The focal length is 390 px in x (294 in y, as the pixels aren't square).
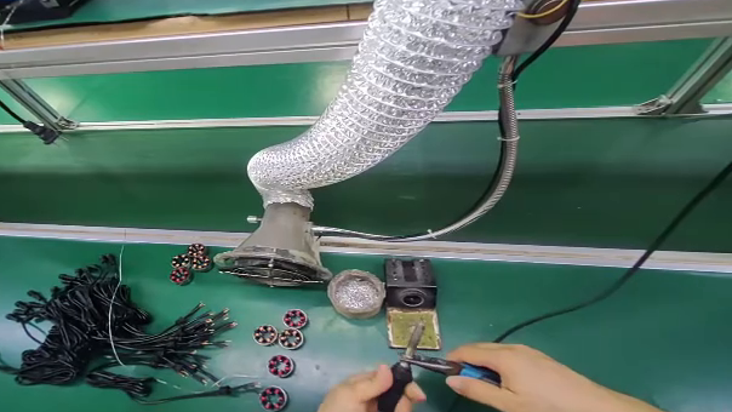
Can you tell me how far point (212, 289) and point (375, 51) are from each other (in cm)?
59.0

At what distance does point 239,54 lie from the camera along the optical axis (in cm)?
41.7

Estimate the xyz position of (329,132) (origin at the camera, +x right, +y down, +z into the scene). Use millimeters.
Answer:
(-34, -89, 346)

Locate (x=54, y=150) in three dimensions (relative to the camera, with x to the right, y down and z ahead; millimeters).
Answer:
(-909, -212, 976)

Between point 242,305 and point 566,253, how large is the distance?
0.54m

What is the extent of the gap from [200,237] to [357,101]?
588mm

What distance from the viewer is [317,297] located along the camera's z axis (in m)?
0.65

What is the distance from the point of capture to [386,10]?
0.23 meters

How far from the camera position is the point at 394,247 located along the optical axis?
665mm

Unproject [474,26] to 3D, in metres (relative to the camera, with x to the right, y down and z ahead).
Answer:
(0.060, -0.135, 0.225)

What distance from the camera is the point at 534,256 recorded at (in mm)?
679

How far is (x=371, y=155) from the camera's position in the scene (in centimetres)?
36.2

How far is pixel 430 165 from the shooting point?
2.875 feet

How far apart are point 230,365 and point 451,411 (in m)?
0.32

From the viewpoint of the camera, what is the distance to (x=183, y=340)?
22.28 inches

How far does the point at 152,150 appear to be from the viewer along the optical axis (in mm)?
1103

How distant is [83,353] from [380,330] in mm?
465
